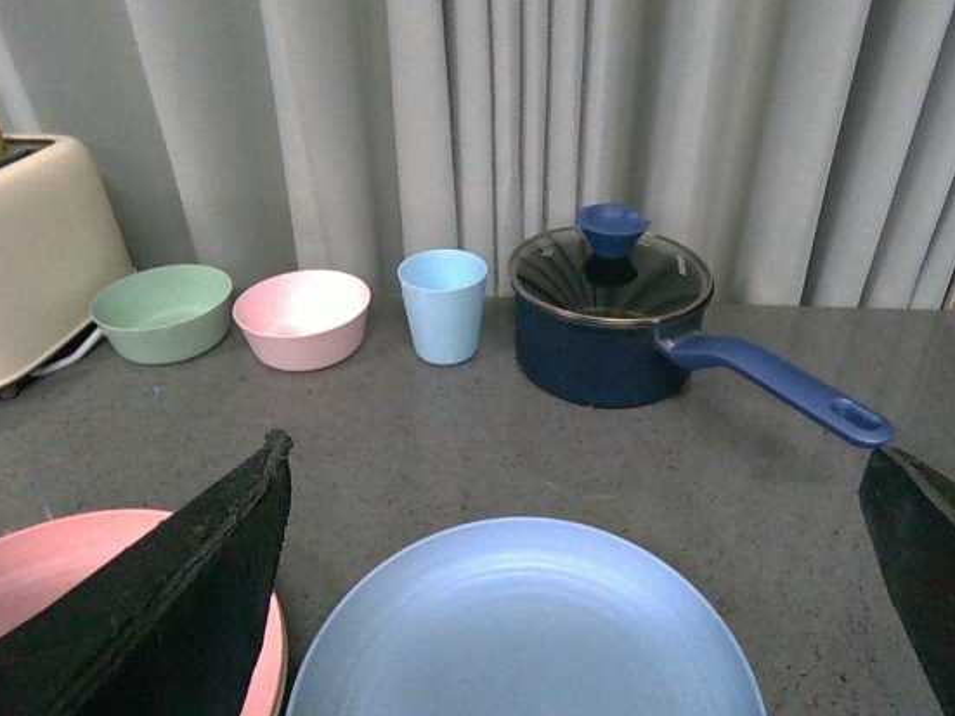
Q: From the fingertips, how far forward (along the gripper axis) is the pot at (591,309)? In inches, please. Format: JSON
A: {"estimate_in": 15.4}
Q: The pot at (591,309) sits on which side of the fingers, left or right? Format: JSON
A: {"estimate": "right"}
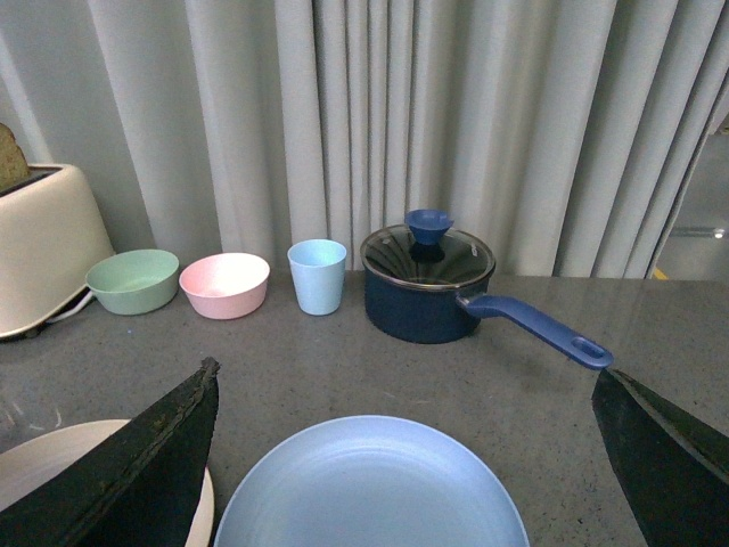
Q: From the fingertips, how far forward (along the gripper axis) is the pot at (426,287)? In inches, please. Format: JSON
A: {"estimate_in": 14.3}
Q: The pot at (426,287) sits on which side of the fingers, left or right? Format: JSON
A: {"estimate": "right"}
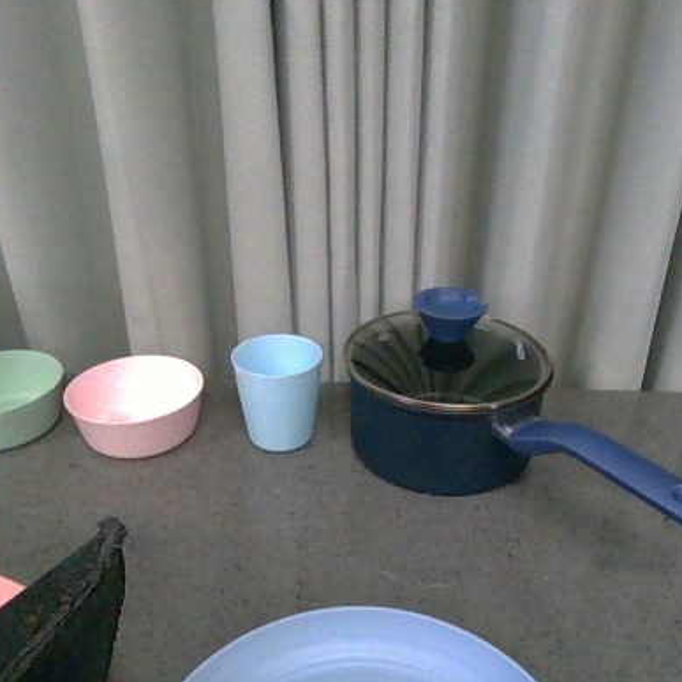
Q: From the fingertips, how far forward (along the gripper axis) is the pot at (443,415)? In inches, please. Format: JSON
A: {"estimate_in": 14.3}
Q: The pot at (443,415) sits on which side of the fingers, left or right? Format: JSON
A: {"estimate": "right"}
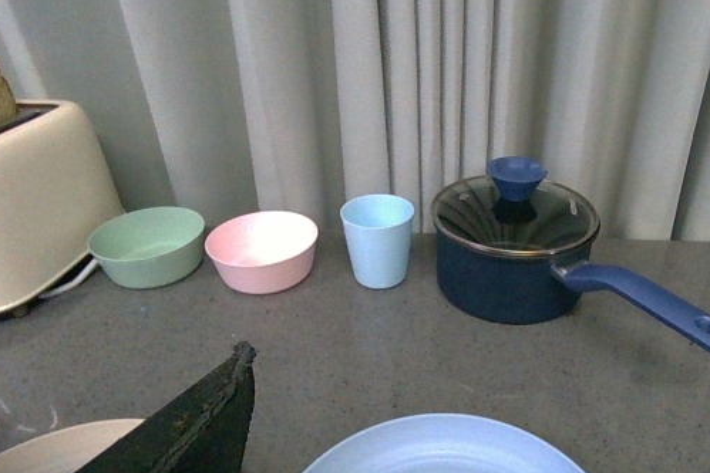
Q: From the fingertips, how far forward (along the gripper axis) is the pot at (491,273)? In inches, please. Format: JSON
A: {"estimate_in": 14.6}
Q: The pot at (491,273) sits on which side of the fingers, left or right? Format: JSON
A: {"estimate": "right"}
